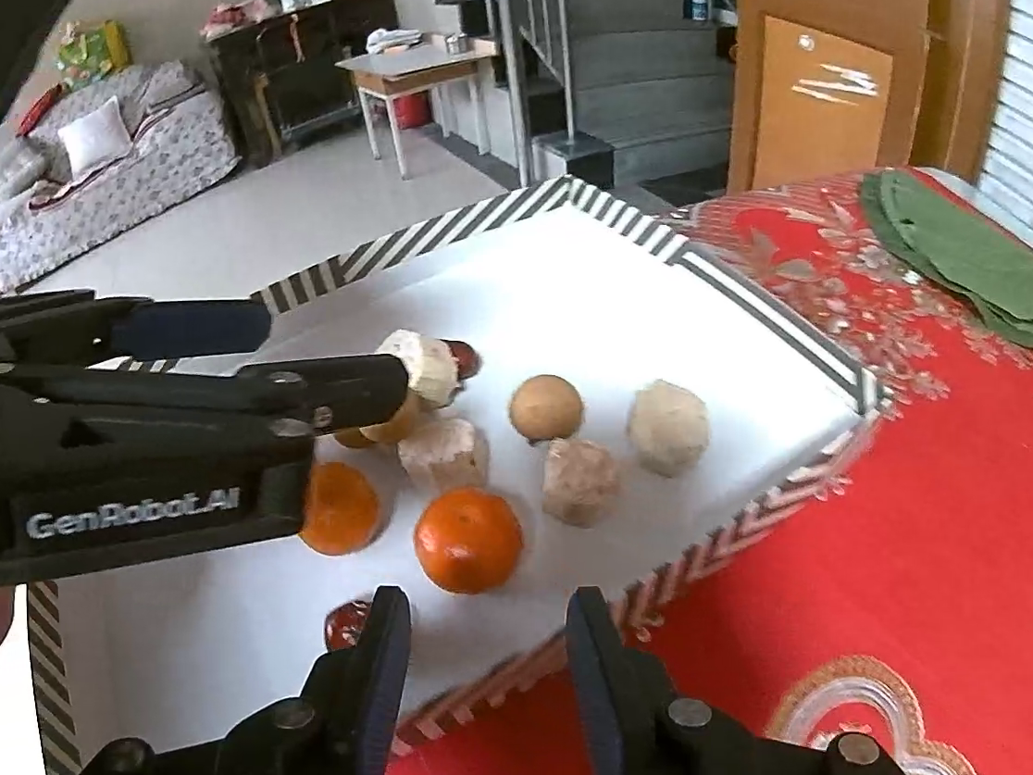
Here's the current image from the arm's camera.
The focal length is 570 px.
Input: Set the gripper width for the orange at column 466, row 540: how wide is it in inches?
Output: 1.3 in wide.
Input: How far is the orange at column 466, row 540 from me, looking through this camera in inches?
Output: About 6.9 in from the camera.
